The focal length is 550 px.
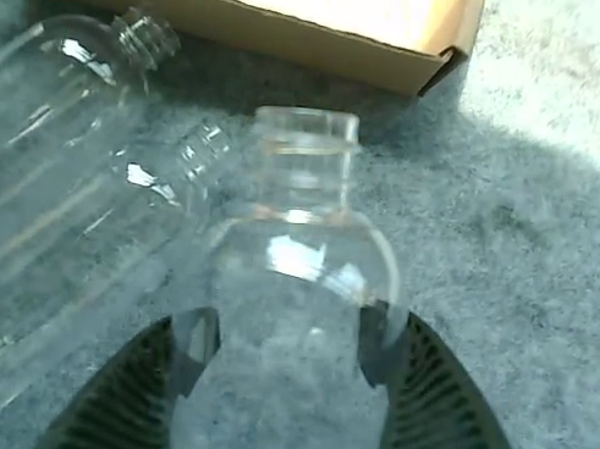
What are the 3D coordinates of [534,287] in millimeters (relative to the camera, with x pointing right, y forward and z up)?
(84, 198, -23)

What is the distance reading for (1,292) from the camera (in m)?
0.19

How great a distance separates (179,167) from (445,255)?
100 millimetres

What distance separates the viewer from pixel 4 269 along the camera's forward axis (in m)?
0.19

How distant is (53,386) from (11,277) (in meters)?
0.04

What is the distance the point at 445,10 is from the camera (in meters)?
0.19

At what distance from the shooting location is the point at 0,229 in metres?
0.19

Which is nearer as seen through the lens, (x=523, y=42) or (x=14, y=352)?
(x=14, y=352)

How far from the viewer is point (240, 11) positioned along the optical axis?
6.53 inches

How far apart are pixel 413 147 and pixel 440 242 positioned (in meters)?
0.04

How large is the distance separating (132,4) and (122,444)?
14.9cm

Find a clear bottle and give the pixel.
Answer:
(295, 258)

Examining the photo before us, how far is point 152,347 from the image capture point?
4.32 inches

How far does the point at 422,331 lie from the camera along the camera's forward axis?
0.372 ft

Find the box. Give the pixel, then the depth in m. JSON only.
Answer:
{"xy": [256, 27], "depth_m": 0.175}

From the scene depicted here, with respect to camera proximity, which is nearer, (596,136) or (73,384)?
(73,384)

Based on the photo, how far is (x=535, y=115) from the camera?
0.672 ft

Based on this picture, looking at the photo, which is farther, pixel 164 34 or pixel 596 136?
pixel 596 136

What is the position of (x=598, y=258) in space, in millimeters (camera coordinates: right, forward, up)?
(109, 200, -12)
